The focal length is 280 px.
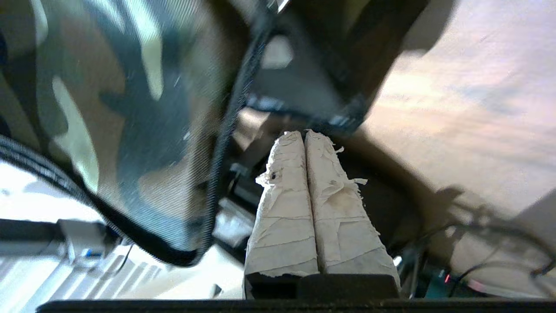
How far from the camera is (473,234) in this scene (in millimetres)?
609

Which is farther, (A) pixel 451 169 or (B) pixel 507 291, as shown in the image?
(B) pixel 507 291

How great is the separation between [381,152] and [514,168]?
0.689ft

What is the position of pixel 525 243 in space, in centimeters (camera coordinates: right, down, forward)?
(46.0, 15.8, 51.7)

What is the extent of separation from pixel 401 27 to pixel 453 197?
0.423m

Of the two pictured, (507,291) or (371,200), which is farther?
(507,291)

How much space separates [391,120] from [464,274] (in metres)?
0.607

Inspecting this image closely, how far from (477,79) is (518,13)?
0.084 metres

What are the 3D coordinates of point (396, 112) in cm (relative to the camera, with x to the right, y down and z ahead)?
(18.4, -7.2, 43.8)

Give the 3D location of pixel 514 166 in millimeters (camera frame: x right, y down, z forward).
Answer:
(330, 10, 389)

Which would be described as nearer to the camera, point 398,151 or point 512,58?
point 512,58

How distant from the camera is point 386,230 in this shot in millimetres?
541

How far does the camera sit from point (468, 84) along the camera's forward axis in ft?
1.068

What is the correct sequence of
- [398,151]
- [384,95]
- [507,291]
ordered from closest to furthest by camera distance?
[384,95] → [398,151] → [507,291]

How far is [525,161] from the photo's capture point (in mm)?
370

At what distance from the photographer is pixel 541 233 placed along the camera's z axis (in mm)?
469

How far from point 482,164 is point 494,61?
19.6cm

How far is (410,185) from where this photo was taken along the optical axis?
1.956 feet

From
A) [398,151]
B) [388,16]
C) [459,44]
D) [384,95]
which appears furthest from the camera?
[398,151]

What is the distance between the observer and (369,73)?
0.231 meters

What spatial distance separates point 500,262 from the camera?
62.2cm

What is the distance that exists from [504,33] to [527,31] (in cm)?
1.7

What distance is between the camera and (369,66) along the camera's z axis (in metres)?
0.228
